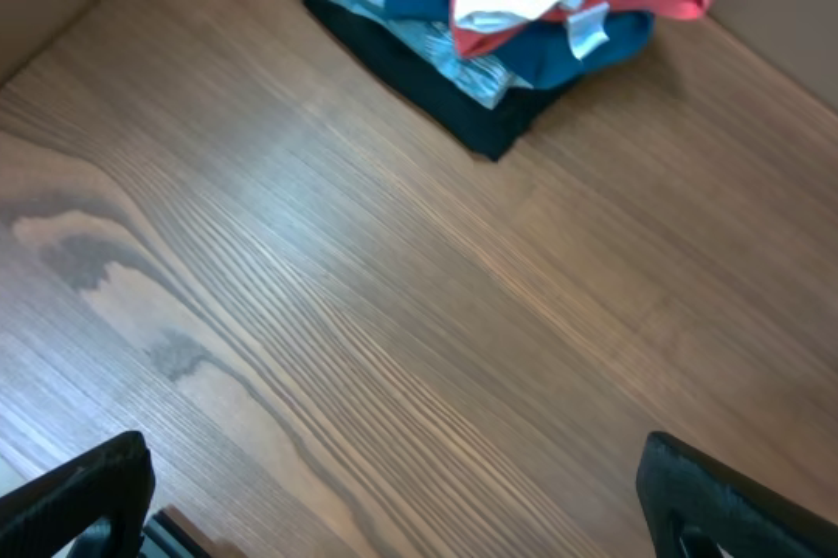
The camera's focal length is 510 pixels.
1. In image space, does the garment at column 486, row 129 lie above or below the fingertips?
In the shot, the garment at column 486, row 129 is above the fingertips.
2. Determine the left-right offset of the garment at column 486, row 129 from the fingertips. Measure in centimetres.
Should be 8.3 cm to the right.
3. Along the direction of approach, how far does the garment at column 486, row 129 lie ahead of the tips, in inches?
Approximately 16.9 in.
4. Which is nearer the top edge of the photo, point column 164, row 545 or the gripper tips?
The gripper tips are nearer the top of the photo than point column 164, row 545.
